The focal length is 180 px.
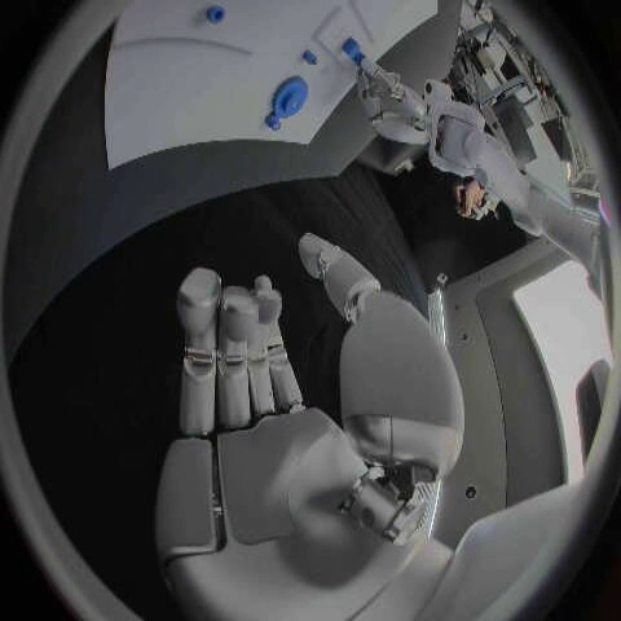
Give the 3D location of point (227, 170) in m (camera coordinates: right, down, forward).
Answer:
(-0.141, -0.199, 0.256)

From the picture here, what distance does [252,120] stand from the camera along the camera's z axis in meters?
0.20

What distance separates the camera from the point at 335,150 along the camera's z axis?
1.619 feet

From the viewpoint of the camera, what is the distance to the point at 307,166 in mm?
472

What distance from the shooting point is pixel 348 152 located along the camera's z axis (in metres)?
0.57

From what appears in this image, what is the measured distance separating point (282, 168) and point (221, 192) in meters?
0.18

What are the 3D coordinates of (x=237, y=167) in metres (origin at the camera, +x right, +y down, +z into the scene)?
(-0.128, -0.213, 0.271)

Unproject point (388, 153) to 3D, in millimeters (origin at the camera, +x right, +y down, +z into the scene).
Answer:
(727, -1093, 1192)

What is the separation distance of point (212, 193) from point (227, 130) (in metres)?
0.12

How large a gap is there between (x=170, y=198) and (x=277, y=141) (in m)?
0.22

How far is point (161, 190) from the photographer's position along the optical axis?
0.18m

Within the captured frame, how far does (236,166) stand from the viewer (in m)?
0.27

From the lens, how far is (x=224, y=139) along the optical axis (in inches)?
7.52

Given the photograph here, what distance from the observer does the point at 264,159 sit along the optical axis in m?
0.31

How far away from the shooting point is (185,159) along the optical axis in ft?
0.56
